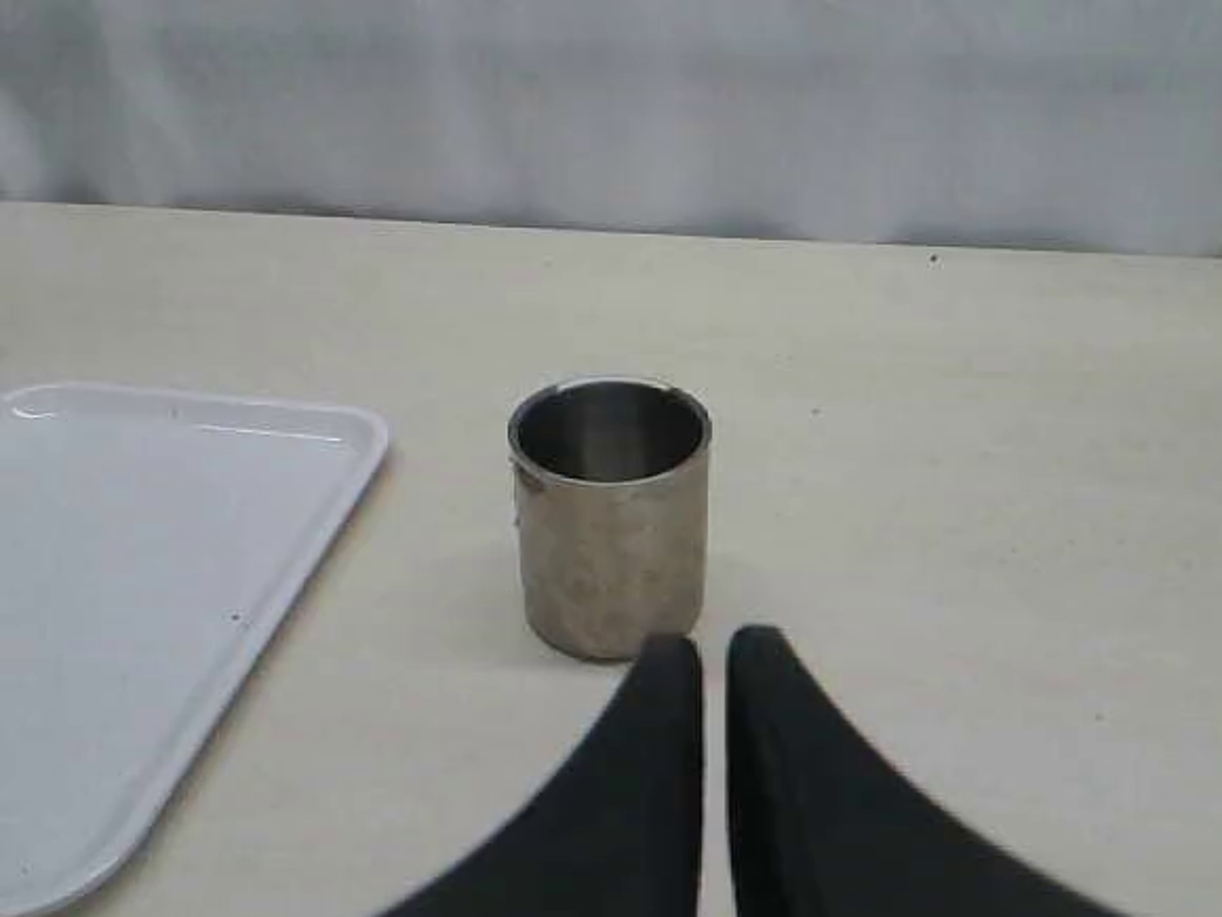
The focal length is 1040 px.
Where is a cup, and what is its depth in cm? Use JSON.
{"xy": [612, 519], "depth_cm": 33.8}
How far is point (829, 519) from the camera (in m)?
0.455
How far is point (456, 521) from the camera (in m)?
0.444
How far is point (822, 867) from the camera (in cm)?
6.7
